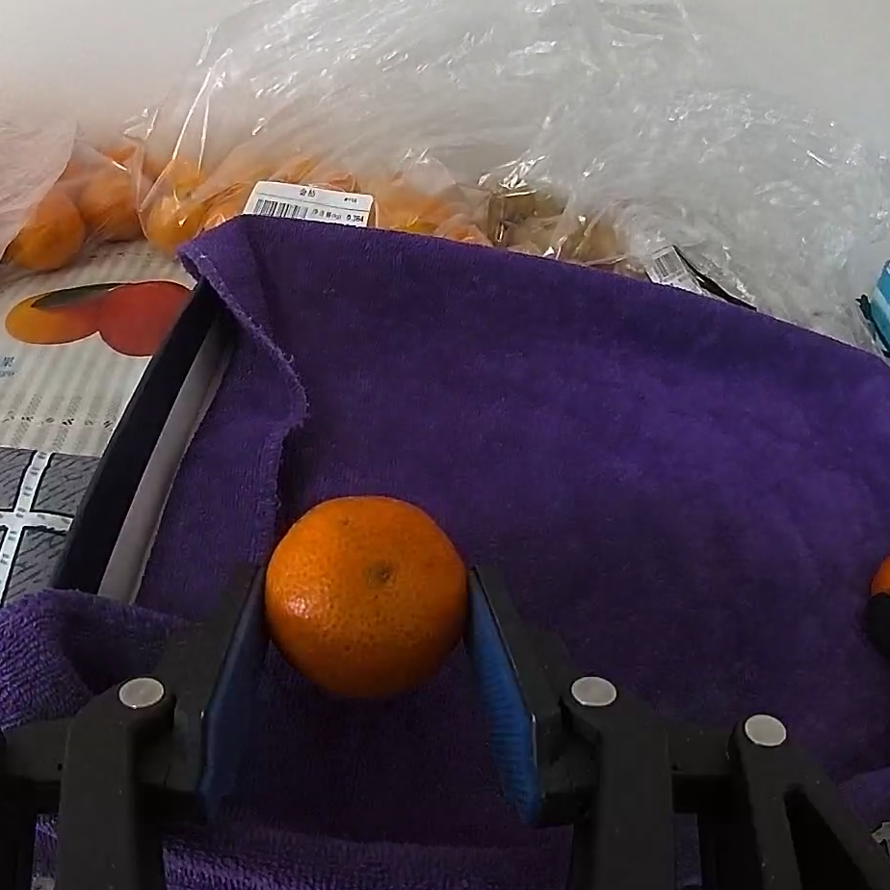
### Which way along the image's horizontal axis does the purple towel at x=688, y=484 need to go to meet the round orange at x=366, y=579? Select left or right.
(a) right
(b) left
b

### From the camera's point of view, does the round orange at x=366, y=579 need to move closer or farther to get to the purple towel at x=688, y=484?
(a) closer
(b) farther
b

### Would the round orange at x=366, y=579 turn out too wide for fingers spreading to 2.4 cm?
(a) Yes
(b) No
a

